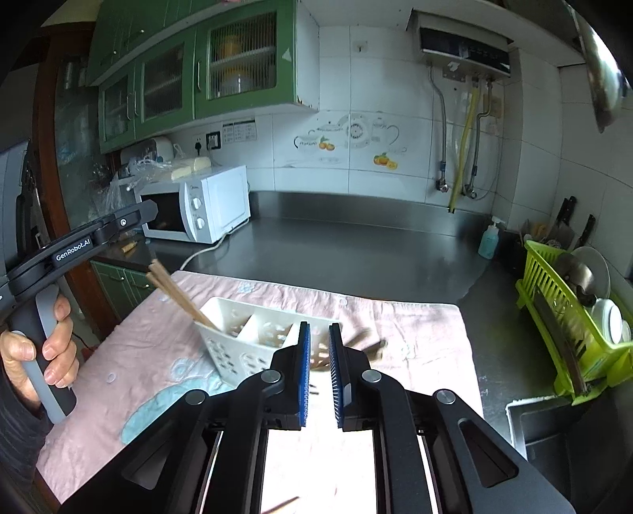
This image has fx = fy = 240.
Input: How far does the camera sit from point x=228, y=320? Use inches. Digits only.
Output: 13.8
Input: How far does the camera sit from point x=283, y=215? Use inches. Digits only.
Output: 42.9
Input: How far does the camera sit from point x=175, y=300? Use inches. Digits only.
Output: 10.7
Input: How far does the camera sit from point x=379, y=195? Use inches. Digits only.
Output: 38.1
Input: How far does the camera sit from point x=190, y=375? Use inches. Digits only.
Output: 14.5
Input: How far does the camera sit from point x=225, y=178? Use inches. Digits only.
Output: 32.7
